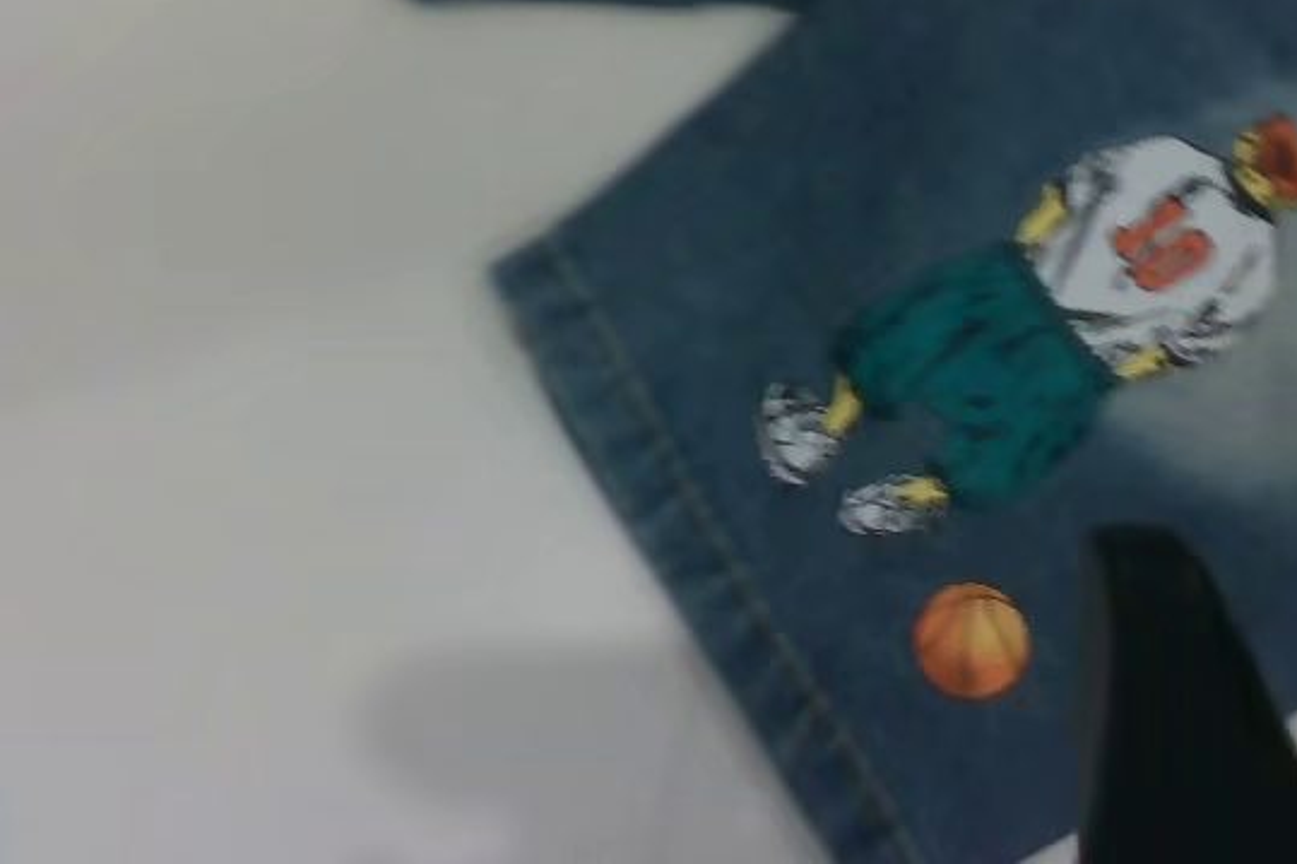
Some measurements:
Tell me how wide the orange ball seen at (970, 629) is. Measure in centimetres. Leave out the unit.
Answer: 2.9
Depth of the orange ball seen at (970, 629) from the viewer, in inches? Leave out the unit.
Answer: 14.6
